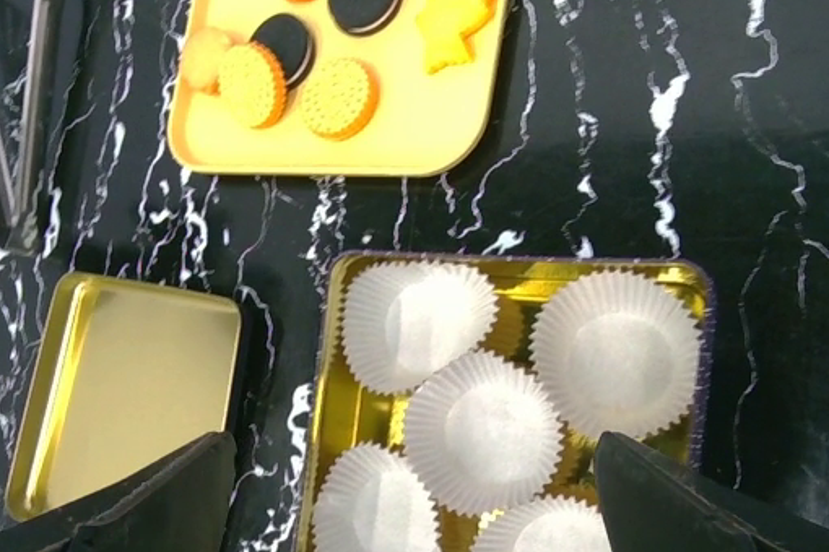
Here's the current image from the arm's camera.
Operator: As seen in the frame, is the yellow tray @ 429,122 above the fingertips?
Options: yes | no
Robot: yes
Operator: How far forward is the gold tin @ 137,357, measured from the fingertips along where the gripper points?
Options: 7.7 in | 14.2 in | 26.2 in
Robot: 7.7 in
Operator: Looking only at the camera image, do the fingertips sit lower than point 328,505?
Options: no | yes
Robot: no
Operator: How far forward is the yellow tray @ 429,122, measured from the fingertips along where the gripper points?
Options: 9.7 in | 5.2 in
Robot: 9.7 in
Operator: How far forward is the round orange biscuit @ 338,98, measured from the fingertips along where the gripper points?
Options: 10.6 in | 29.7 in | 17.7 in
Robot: 10.6 in
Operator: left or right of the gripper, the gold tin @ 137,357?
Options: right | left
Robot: left
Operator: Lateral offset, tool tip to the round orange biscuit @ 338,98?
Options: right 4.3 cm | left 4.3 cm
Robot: left 4.3 cm
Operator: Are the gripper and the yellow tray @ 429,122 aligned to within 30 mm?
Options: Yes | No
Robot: No
